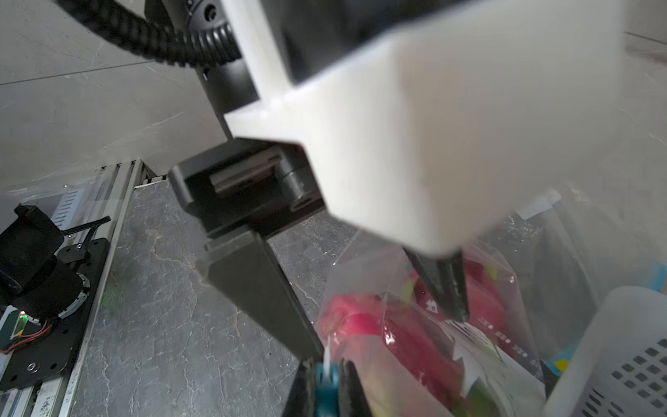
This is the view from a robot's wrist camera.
Estimate the distance between the camera and the spot at pixel (105,204). Use m. Reply in plain English.
0.509 m.
what depth is the spot at pixel (613,365) at
Use m. Reply in plain English.
Roughly 0.270 m from the viewpoint.
Can you tell how far the spot at pixel (107,154) is from the camera? Use m. Reply in plain English.
Roughly 0.578 m from the viewpoint.
Estimate how far from the lens the spot at pixel (5,370) is. Use m. Reply in plain English.
It's 0.315 m away.
Please determine how far apart the spot at pixel (107,154) and the spot at pixel (642,37) are. Use m. Reply in plain English.
It's about 0.894 m.
Depth estimate for the spot at pixel (152,361), please. Use m. Reply in plain English.
Maybe 0.326 m.
